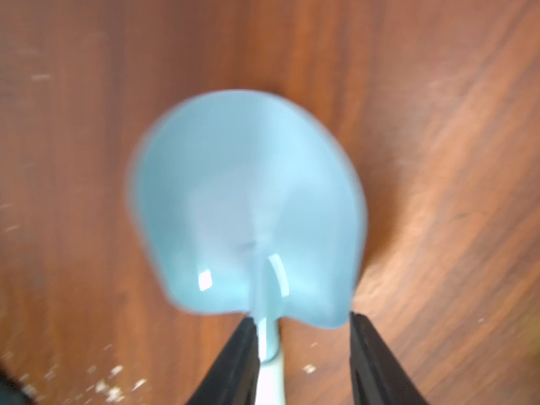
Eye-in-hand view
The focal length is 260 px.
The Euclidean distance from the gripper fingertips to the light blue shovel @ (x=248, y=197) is 52mm.
